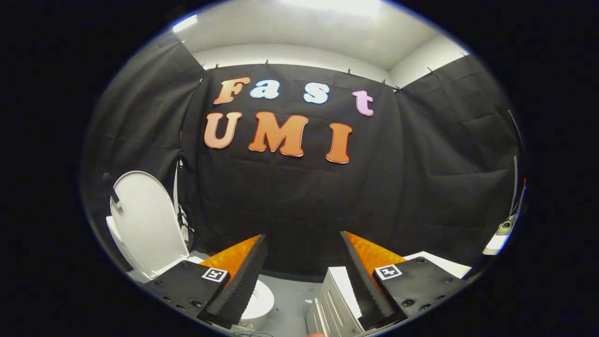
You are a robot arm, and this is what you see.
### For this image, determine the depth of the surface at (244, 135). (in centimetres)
It's about 105.2 centimetres away.

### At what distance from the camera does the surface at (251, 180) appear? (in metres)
1.059 metres, roughly.

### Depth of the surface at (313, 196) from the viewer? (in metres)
About 1.042 metres from the camera.

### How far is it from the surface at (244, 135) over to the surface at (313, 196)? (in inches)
Just about 28.5 inches.

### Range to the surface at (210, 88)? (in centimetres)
It's 108.3 centimetres away.

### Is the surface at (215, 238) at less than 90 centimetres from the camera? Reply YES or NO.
NO

